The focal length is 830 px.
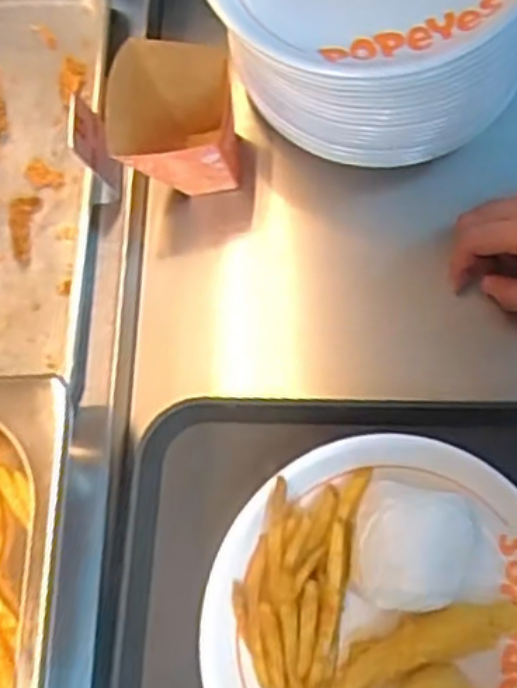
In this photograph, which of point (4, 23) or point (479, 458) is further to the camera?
point (4, 23)

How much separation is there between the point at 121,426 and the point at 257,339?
0.410 feet

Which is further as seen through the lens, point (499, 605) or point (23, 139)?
point (23, 139)

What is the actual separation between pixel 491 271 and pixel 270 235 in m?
0.200

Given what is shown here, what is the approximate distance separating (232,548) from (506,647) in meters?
0.179

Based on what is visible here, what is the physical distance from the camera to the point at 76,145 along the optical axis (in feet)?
1.662

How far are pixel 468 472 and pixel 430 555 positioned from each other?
0.198 ft

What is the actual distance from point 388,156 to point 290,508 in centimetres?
24.1

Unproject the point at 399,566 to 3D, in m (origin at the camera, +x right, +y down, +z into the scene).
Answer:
(0.084, 0.127, 0.506)

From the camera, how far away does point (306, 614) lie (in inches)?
20.85

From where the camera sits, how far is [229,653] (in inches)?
21.35

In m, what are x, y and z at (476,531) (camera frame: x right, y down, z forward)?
(0.135, 0.113, 0.523)

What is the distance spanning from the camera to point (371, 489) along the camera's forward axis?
1.751ft

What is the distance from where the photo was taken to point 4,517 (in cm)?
54.6

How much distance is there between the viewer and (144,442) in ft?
1.946

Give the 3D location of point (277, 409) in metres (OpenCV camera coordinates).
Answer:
(0.014, 0.042, 0.579)

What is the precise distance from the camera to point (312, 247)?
0.662 m

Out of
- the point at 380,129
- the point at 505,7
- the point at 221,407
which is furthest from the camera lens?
the point at 221,407

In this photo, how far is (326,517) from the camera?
54.8 centimetres

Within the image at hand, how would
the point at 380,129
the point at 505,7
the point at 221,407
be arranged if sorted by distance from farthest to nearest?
the point at 221,407 → the point at 380,129 → the point at 505,7

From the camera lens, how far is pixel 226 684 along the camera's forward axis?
0.536 meters

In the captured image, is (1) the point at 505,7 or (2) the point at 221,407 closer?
(1) the point at 505,7

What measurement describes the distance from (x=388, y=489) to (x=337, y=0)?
36.8 cm
